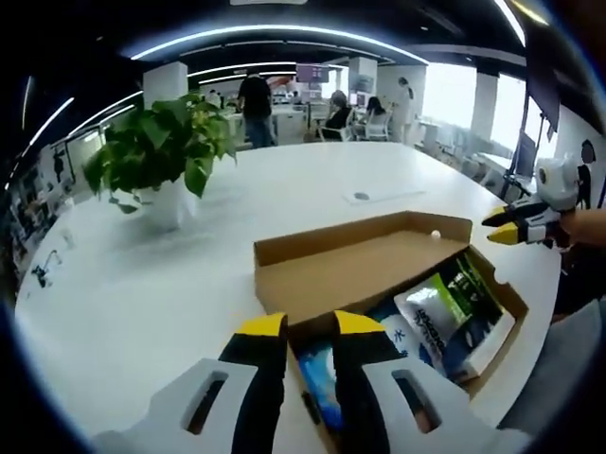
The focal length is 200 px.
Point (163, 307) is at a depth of 236 mm.
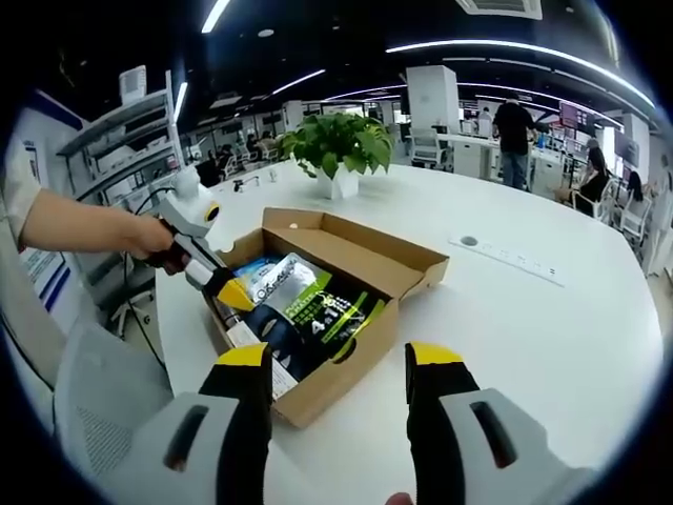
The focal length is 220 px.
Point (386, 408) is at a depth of 186 mm.
